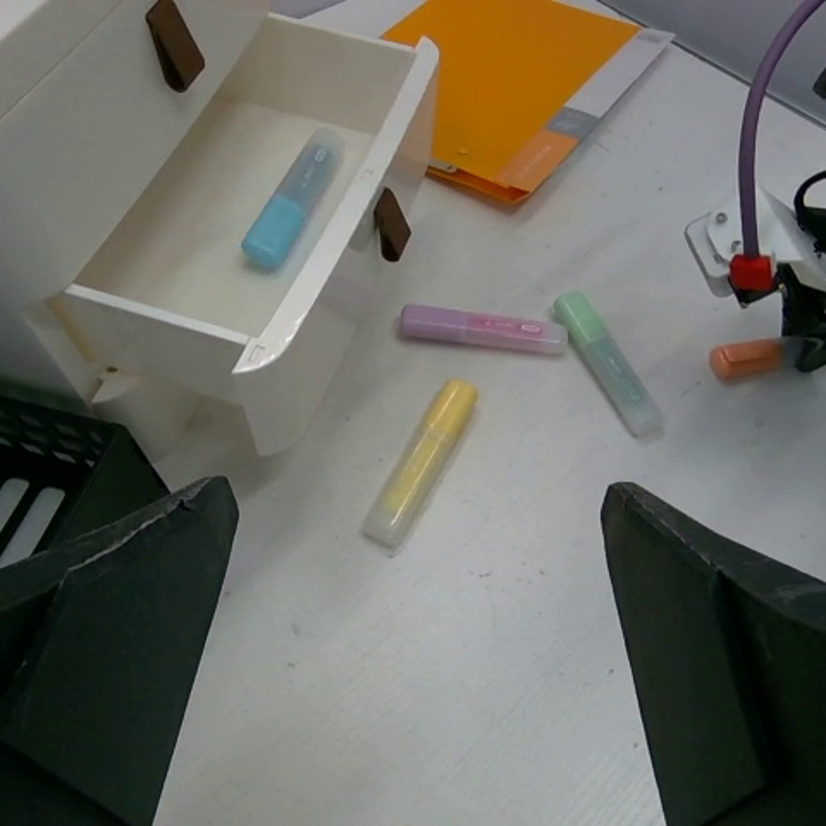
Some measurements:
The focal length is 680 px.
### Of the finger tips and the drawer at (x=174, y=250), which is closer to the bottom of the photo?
the finger tips

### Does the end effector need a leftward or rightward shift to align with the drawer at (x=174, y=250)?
left

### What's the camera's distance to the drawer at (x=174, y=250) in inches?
16 in

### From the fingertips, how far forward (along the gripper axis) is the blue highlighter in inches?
9 in

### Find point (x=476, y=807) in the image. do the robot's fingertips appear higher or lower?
higher

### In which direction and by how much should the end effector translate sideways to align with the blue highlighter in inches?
left 4 in

